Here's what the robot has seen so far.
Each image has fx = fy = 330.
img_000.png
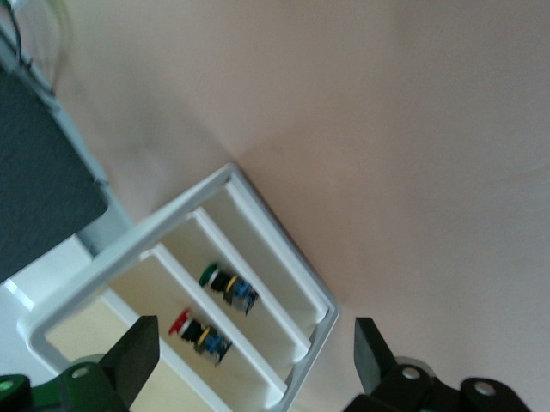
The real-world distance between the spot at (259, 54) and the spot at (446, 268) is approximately 11.9 in.
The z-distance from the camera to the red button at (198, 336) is 16.4 in.
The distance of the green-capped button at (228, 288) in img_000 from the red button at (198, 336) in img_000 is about 2.7 in.
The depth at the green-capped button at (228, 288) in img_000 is 17.1 in.
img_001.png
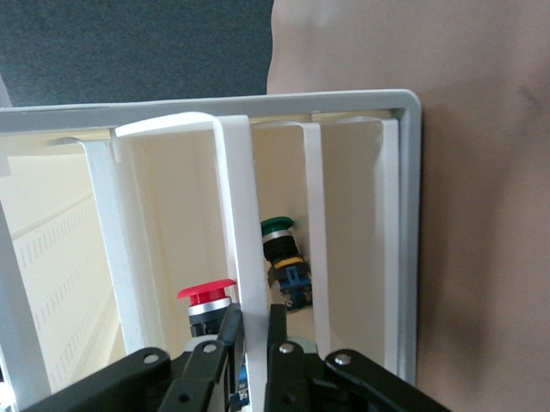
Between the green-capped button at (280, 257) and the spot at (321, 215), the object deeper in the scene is the green-capped button at (280, 257).
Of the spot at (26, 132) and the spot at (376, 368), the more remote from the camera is the spot at (26, 132).
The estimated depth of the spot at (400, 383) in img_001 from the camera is 3.9 in.
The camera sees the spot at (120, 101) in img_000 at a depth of 20.7 in.
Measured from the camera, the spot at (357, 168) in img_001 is 11.0 in away.
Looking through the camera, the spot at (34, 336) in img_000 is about 10.9 in away.
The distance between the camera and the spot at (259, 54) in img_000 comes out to 13.2 in.
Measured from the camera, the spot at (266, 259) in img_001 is 10.9 in away.
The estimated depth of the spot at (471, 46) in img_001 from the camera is 8.0 in.
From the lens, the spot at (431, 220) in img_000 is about 13.3 in away.
